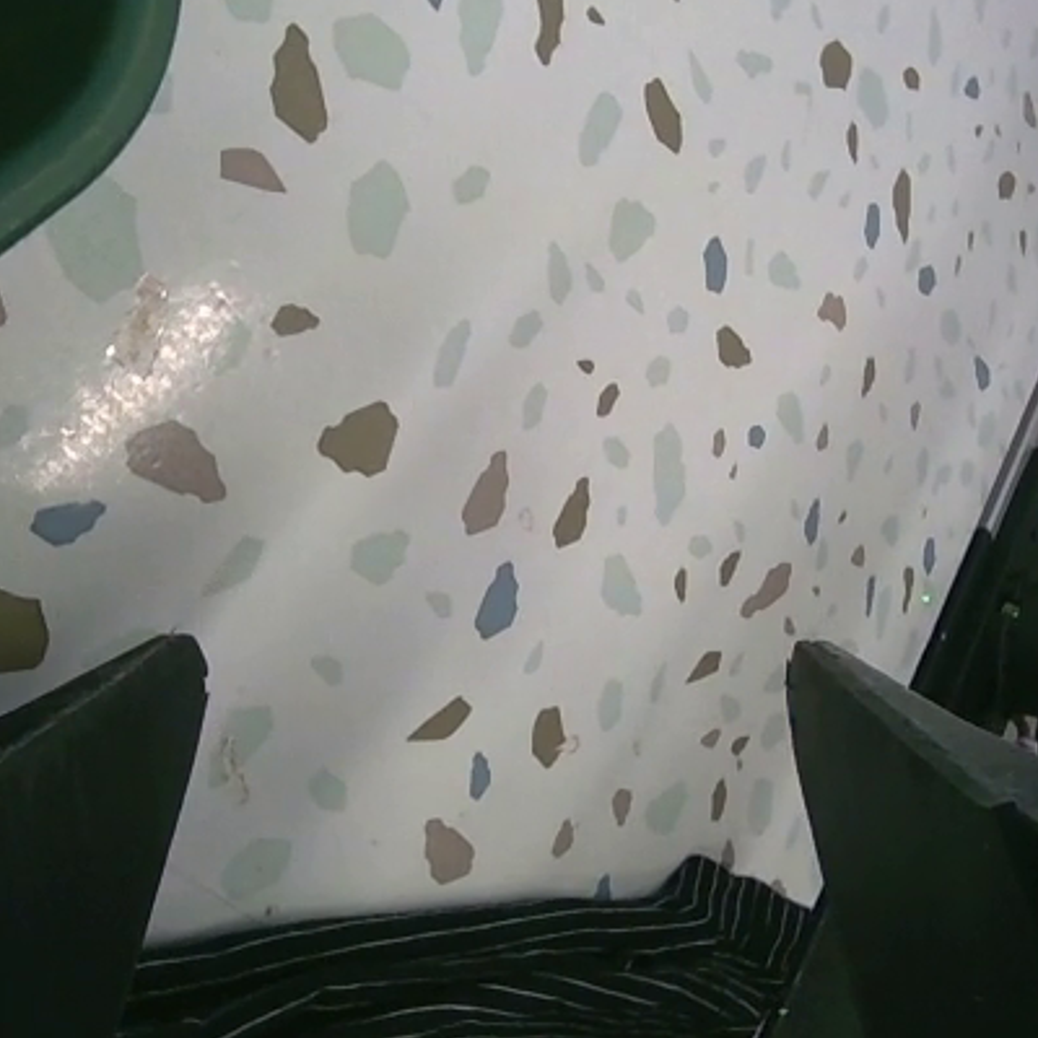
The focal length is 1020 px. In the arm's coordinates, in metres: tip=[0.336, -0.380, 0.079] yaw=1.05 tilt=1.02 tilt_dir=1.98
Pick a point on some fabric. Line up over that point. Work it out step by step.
Fabric: pixel (528, 1002)
Going straight down, the gripper lands at: (261, 593)
Offset right in the image ≈ 0.063 m
Offset up in the image ≈ -0.108 m
Image right, in the arm's axes = (cos(yaw), sin(yaw)) = (cos(1.05), sin(1.05)) = (0.498, 0.867)
Image up, in the arm's axes = (-sin(yaw), cos(yaw)) = (-0.867, 0.498)
Move = offset right * image right + offset up * image up = 0.063 * (0.498, 0.867) + (-0.108) * (-0.867, 0.498) = (0.125, 0.001) m
Target = tip + move = (0.336, -0.380) + (0.125, 0.001) = (0.461, -0.379) m
Length of the move = sqrt(0.125^2 + 0.001^2) = 0.125 m
Lined up already (within 0.02 m)? 0.125 >= 0.02, so no
